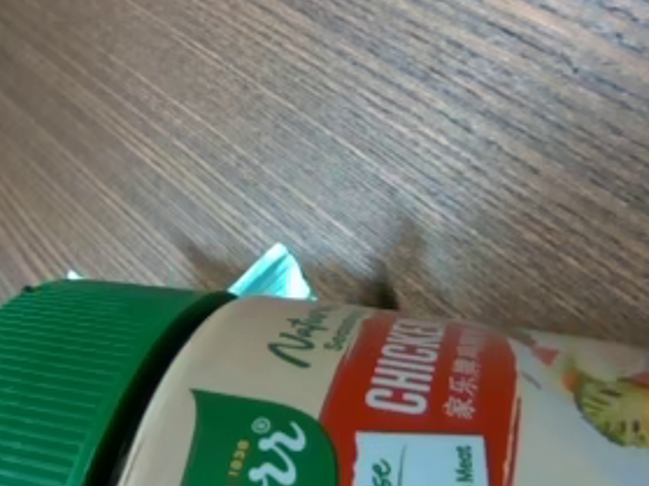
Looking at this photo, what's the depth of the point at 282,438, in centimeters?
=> It's 6.6 centimeters away.
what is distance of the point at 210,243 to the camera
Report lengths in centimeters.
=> Estimated at 17.5 centimeters.
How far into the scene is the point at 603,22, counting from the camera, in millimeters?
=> Approximately 102 millimeters.
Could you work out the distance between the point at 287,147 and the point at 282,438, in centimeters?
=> They're about 9.2 centimeters apart.
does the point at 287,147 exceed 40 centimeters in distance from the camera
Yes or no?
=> No
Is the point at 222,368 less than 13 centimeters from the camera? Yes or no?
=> Yes
